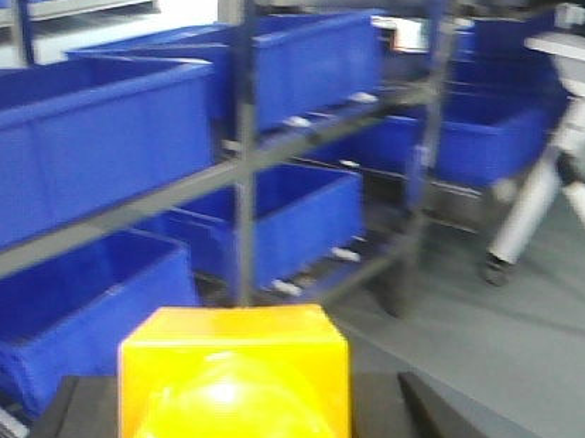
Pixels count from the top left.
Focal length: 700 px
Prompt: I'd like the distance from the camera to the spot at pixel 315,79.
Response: 146.7 centimetres.

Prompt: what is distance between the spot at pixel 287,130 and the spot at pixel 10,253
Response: Estimated: 63.1 centimetres.

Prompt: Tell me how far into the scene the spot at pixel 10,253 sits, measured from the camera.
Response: 89.6 centimetres.

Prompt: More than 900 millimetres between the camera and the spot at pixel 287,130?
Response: yep

